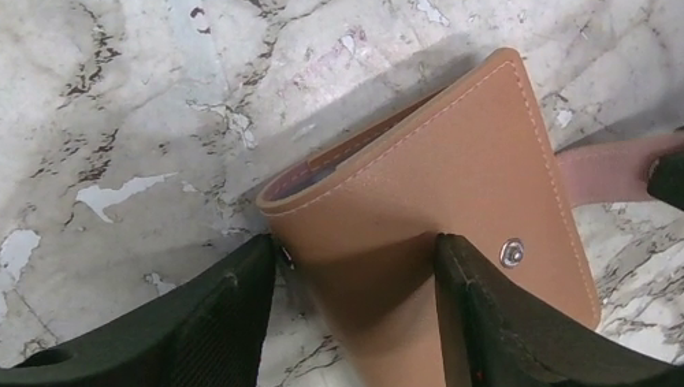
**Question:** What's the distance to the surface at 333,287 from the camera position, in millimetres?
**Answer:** 146 mm.

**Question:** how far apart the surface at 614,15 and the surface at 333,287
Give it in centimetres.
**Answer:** 12.0 cm.

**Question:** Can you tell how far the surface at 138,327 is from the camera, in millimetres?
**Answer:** 89 mm.

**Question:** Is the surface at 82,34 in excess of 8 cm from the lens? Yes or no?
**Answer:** Yes.

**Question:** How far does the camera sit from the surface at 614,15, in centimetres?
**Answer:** 17.6 cm.

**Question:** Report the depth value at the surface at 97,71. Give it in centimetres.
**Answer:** 12.6 cm.

